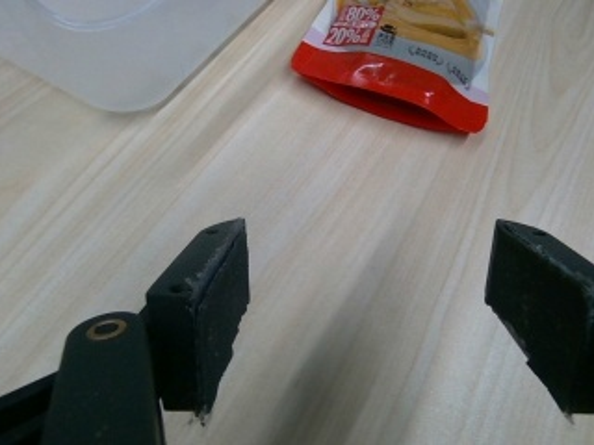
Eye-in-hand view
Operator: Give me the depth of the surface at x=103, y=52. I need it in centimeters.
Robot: That's 14.9 centimeters.
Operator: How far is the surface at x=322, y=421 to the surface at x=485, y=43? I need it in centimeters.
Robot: The distance is about 19.8 centimeters.
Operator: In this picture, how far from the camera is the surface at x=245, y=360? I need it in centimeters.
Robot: 13.6 centimeters, roughly.
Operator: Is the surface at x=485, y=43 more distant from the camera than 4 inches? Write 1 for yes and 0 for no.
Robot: 1
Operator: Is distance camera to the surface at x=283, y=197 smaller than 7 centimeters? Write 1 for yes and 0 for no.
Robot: 0
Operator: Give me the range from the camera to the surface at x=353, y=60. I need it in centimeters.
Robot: About 17.8 centimeters.
